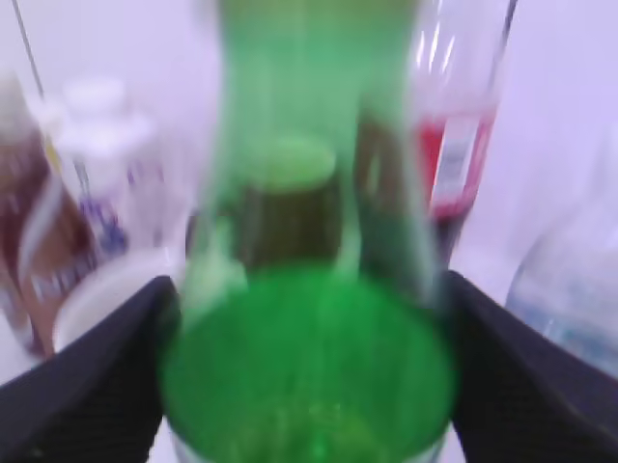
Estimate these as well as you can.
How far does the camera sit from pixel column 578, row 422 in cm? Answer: 6.2 centimetres, roughly.
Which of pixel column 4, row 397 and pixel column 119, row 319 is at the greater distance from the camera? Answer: The more distant is pixel column 119, row 319.
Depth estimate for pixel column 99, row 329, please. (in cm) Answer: The depth is 9.2 centimetres.
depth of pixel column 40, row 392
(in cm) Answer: Estimated at 7.2 centimetres.
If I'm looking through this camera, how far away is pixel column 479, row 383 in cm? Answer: About 9.3 centimetres from the camera.
